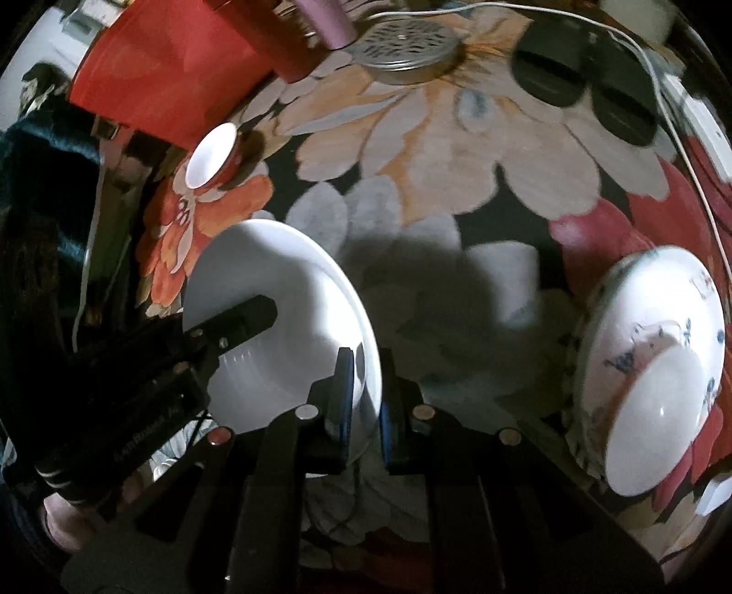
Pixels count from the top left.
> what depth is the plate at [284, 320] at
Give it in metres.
approx. 0.160 m
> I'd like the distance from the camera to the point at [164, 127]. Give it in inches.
approx. 13.2 in
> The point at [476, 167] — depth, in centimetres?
approx. 23.5 cm
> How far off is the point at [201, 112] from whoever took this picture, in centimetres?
approx. 35.4 cm
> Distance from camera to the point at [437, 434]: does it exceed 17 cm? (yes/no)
no
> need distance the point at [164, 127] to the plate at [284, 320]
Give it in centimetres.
approx. 45.7 cm
